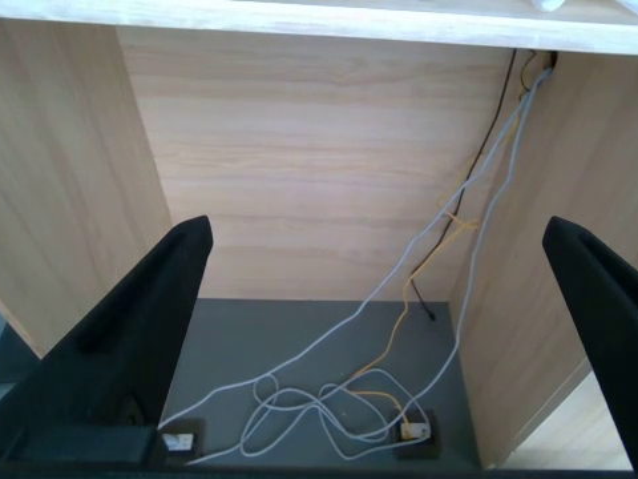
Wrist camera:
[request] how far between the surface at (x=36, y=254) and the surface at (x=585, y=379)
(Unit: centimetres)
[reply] ~75.7cm.
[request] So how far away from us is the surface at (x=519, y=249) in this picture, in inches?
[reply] ~31.8in.
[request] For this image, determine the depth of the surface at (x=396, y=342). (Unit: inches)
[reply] ~44.9in.
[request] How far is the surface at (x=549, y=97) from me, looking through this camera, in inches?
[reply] ~28.4in.
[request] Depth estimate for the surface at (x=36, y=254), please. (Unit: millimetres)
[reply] ~586mm.
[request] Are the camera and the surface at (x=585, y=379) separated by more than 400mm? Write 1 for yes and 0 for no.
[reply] 1
